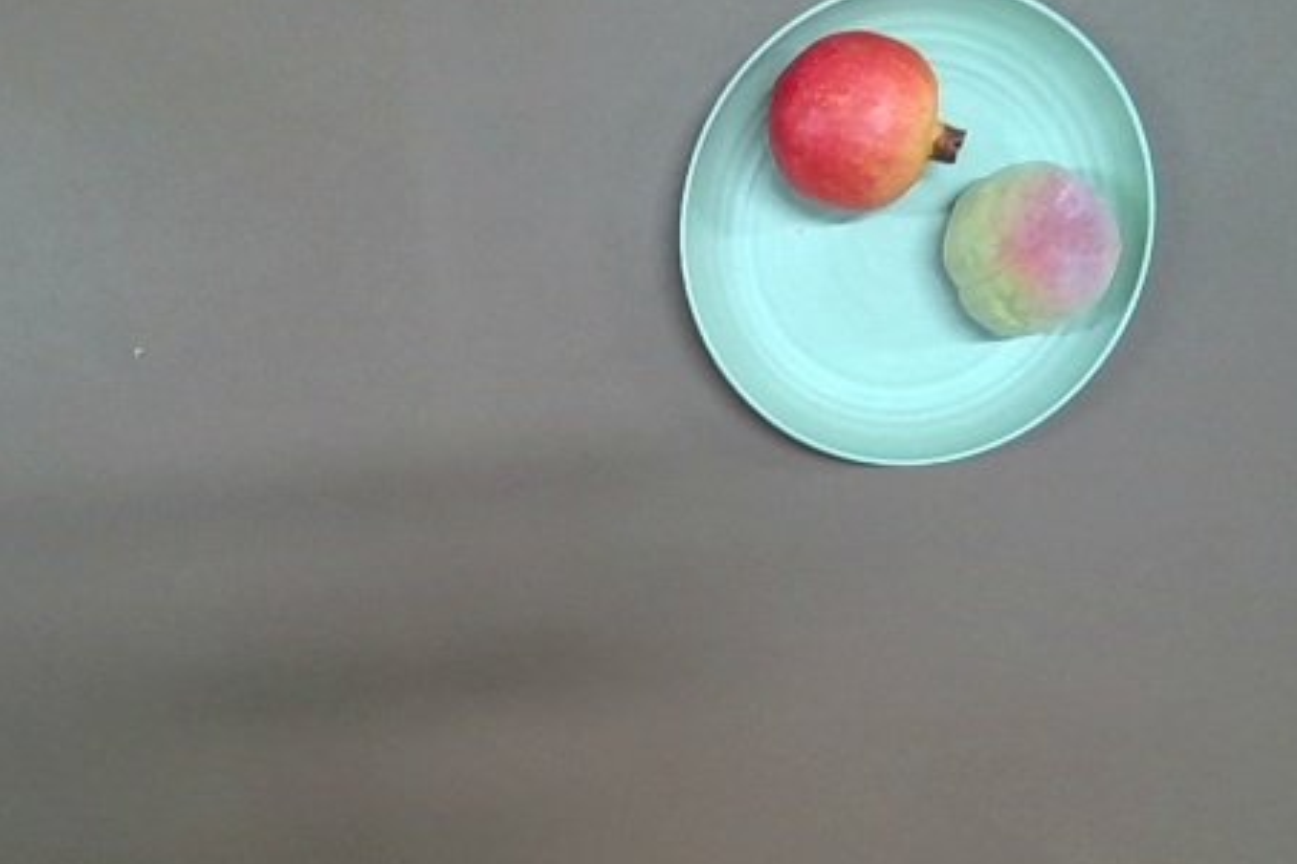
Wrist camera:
Query: Along a one-metre shelf, which could you line up more of, end to end: the fruit at x=853, y=107 or the plate at x=827, y=314?
Result: the fruit
Query: Standing equally far from each, which of the fruit at x=853, y=107 or the plate at x=827, y=314 would call for the longer focal length to fill the shot?
Result: the fruit
